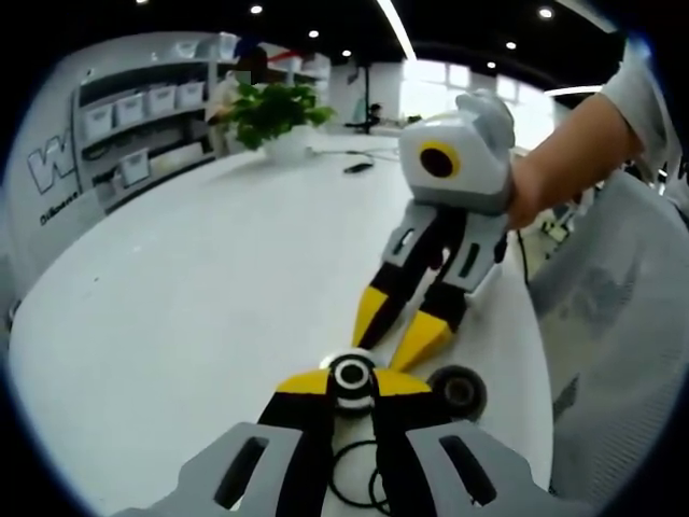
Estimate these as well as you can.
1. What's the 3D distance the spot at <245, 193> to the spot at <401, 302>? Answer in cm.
42.9 centimetres or so.
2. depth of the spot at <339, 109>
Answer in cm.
It's roughly 364.4 centimetres from the lens.
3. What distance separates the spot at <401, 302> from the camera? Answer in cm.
Approximately 16.9 centimetres.
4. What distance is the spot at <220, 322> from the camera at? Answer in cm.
About 17.3 centimetres.
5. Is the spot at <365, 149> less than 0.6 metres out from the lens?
no
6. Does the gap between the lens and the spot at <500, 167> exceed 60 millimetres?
yes
